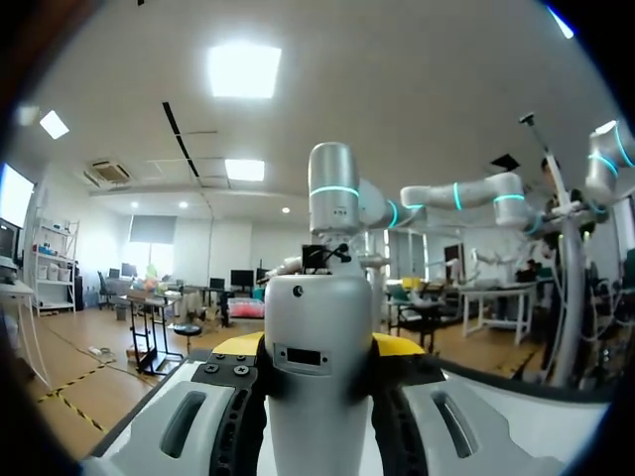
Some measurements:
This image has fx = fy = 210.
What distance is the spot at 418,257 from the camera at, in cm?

Depth: 482 centimetres.

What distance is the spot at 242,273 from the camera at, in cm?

Depth: 432 centimetres.

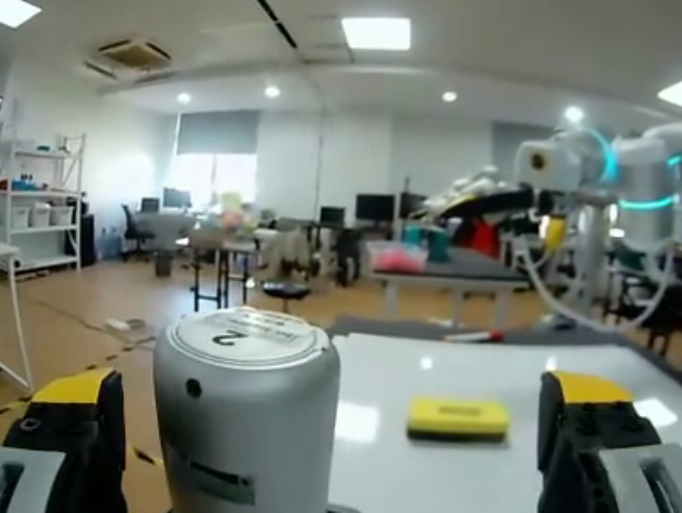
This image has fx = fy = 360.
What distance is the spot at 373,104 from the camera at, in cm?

Depth: 472 centimetres.

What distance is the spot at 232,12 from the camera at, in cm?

Depth: 245 centimetres.

